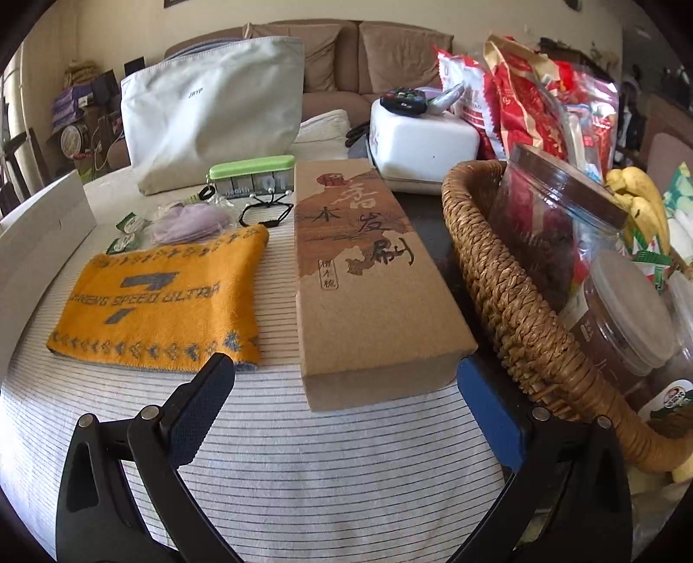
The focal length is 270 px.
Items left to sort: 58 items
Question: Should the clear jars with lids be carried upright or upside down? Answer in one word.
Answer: Upright

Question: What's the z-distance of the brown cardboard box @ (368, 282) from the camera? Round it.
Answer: 13cm

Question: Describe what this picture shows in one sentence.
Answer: A two-fingered gripper reaches over a striped tablecloth holding a cardboard box, an orange cloth, a white bag and a wicker basket of jars and snacks, with a brown sofa behind.

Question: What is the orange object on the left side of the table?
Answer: It is a piece of orange fabric with grey lettering and patterns on it.

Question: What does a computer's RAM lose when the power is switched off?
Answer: The data stored in it

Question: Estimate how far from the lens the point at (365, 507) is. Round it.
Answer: 9cm

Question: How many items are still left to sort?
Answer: 58 items

